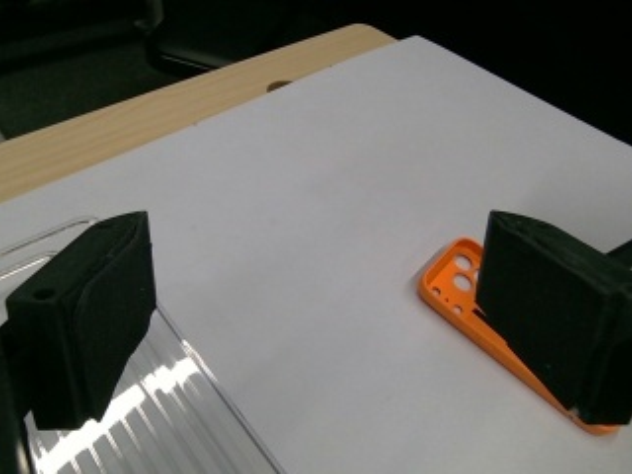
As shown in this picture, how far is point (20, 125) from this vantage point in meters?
1.27

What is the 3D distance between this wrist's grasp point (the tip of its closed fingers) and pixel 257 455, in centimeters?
17.4

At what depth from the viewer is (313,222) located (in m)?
0.36

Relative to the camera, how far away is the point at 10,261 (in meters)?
0.28

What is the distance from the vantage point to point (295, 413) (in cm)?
25.7

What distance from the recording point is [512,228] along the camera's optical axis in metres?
0.10

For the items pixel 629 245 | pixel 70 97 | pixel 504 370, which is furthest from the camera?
pixel 70 97

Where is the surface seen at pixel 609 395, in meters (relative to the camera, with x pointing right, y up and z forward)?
(0.050, -0.027, 0.075)

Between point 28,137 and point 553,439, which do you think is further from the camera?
point 28,137

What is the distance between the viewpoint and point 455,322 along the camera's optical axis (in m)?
0.32

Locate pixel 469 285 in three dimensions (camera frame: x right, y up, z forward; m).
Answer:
(0.121, -0.038, 0.348)

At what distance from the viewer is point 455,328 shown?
32.0cm

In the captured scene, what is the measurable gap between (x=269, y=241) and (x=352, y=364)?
4.50 inches

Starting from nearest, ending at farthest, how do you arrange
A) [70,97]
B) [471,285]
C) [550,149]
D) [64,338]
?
[64,338], [471,285], [550,149], [70,97]

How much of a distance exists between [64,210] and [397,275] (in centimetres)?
26.6

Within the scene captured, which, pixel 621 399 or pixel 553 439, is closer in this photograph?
pixel 621 399

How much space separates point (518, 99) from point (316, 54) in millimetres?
271

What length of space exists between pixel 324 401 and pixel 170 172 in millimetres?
231

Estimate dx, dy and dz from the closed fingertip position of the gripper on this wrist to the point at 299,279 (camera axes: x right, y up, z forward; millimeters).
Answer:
(-16, -25, 208)

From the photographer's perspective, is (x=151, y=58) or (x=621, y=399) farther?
(x=151, y=58)

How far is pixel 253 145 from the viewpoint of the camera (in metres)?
0.41

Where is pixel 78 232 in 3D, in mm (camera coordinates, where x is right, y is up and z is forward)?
(-179, 4, 310)

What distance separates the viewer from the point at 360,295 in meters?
0.32

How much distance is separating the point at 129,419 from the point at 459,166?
1.229ft

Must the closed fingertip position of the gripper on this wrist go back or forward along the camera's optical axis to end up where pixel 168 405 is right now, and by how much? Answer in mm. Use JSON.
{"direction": "forward", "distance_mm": 131}

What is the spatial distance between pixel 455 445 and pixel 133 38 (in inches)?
75.48

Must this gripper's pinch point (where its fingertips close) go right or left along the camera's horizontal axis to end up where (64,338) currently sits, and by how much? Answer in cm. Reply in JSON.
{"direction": "left", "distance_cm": 4.2}
